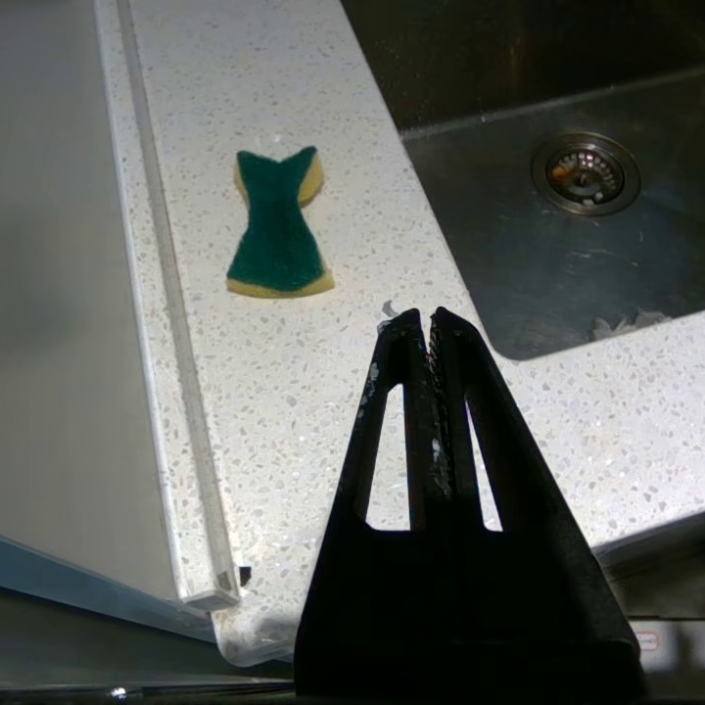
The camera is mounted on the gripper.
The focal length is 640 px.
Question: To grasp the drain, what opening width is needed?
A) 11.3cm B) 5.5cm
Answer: A

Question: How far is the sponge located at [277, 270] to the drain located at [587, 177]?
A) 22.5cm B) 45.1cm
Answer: B

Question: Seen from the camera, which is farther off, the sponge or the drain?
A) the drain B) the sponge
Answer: A

